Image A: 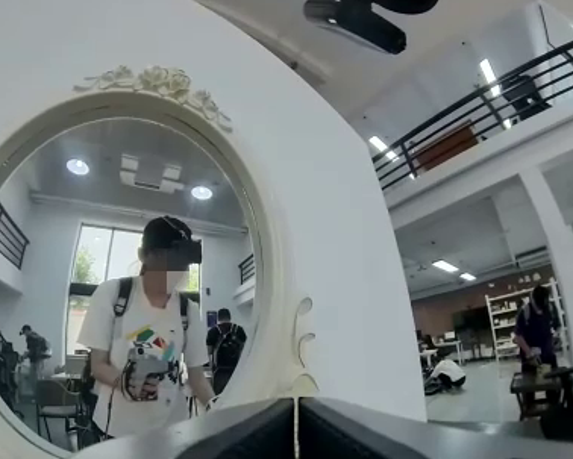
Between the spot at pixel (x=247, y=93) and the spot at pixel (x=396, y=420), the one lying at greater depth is the spot at pixel (x=247, y=93).
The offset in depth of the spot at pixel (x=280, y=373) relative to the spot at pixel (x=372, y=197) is -61.4 cm.
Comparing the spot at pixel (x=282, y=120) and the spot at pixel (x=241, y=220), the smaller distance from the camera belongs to the spot at pixel (x=241, y=220).
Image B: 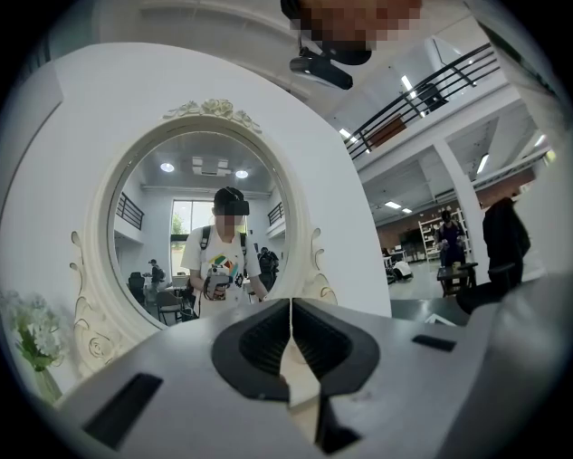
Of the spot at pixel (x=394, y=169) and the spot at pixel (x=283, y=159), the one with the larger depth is the spot at pixel (x=394, y=169).
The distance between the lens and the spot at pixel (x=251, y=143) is 39.2 cm.
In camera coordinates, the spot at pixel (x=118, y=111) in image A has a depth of 35.7 cm.
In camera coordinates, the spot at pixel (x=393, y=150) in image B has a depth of 203.5 cm.
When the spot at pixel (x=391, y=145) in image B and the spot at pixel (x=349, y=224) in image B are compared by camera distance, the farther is the spot at pixel (x=391, y=145) in image B.
